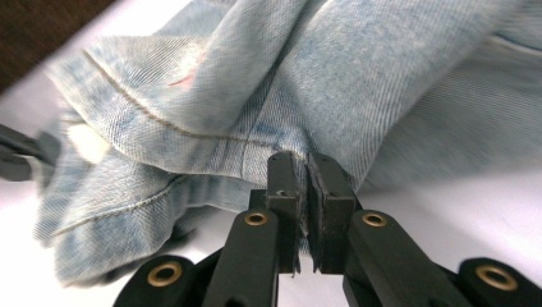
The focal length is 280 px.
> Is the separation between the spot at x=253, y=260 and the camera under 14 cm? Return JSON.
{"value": true}
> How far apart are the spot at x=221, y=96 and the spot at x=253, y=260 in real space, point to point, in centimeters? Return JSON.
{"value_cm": 7.7}
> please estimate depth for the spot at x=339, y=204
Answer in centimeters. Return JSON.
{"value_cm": 7.3}
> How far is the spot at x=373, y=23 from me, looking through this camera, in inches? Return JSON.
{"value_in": 3.7}
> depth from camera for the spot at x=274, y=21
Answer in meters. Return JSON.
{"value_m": 0.113}
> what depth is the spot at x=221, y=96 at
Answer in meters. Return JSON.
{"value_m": 0.116}
